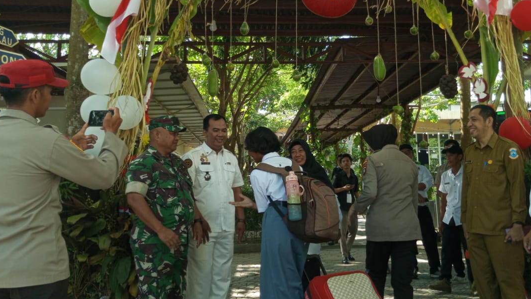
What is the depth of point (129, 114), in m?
4.449
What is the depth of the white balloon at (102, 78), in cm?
457.0
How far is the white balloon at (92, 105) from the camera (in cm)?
448.4
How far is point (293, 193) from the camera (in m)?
3.959
